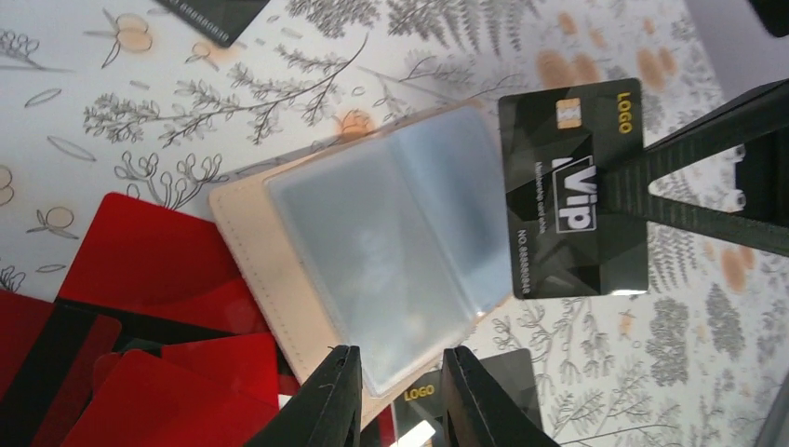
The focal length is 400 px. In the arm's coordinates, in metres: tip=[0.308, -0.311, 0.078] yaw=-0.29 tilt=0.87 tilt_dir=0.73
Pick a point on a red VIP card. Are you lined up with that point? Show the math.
Red VIP card: pixel (56, 337)
Where the gripper would land if it went straight down: (313, 357)
Error right in the image ≈ -0.078 m
Error up in the image ≈ 0.008 m
Image right, in the arm's axes = (cos(yaw), sin(yaw)) = (cos(-0.29), sin(-0.29)) = (0.958, -0.286)
Image up, in the arm's axes = (-sin(yaw), cos(yaw)) = (0.286, 0.958)
Move = error right × image right + error up × image up = -0.078 × (0.958, -0.286) + 0.008 × (0.286, 0.958) = (-0.072, 0.030) m
New position = tip + move = (0.308, -0.311) + (-0.072, 0.030) = (0.236, -0.281) m
Length of the move = √((-0.072)² + 0.030²) = 0.078 m
Lined up (within 0.02 m)? 0.078 ≥ 0.02, so no
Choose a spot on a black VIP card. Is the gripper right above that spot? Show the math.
Black VIP card: pixel (570, 128)
Where the gripper would land if it went straight down: (313, 357)
Error right in the image ≈ 0.079 m
Error up in the image ≈ 0.086 m
Image right, in the arm's axes = (cos(yaw), sin(yaw)) = (cos(-0.29), sin(-0.29)) = (0.958, -0.286)
Image up, in the arm's axes = (-sin(yaw), cos(yaw)) = (0.286, 0.958)
Move = error right × image right + error up × image up = 0.079 × (0.958, -0.286) + 0.086 × (0.286, 0.958) = (0.100, 0.060) m
New position = tip + move = (0.308, -0.311) + (0.100, 0.060) = (0.408, -0.251) m
Length of the move = √(0.100² + 0.060²) = 0.117 m
Lined up (within 0.02 m)? 0.117 ≥ 0.02, so no
